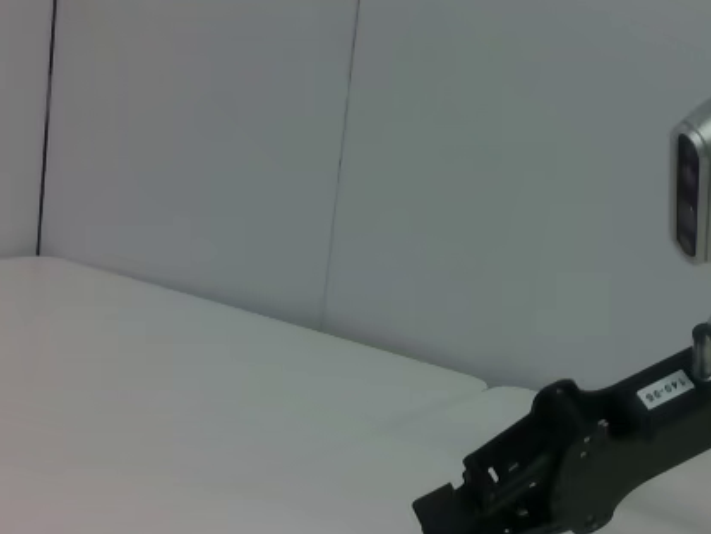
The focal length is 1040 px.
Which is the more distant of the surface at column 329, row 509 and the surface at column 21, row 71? The surface at column 21, row 71.
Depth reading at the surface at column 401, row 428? Approximately 30.4 inches.
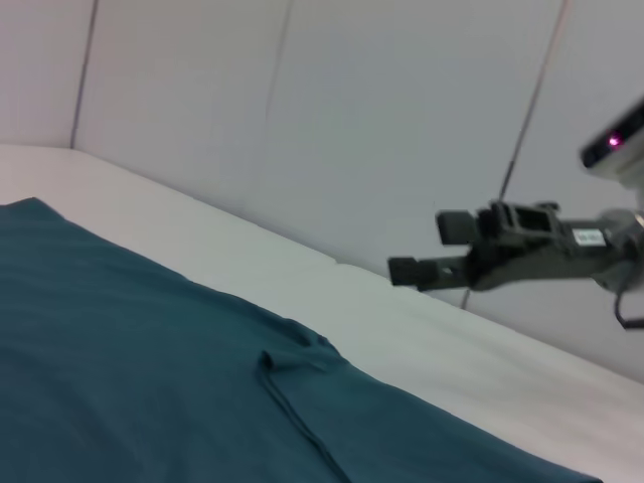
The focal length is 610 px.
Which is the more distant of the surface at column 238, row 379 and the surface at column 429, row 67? The surface at column 429, row 67.
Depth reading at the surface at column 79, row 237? Approximately 26.1 inches.
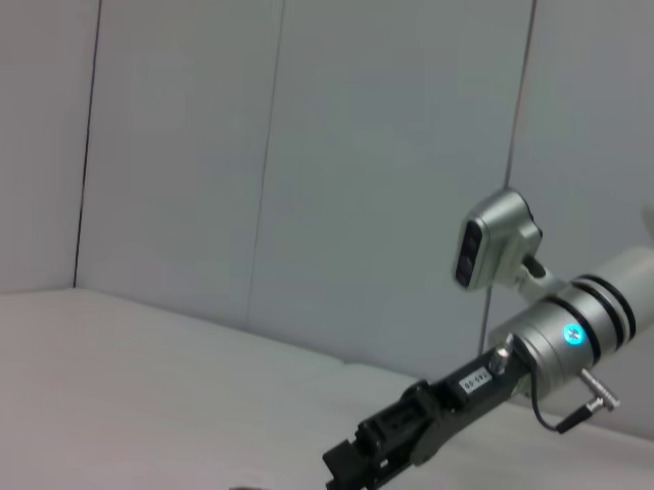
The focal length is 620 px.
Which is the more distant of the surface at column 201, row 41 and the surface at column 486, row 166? The surface at column 201, row 41.
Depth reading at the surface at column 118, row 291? Approximately 46.4 inches.
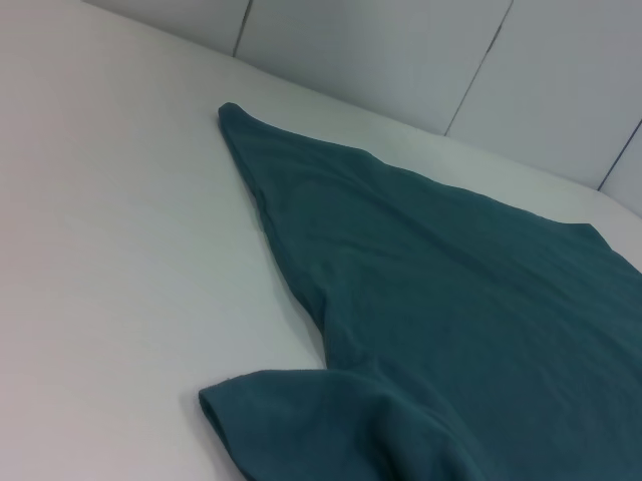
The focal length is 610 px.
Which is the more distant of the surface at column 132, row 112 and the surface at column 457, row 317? The surface at column 132, row 112.
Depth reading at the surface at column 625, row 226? Approximately 40.3 inches.
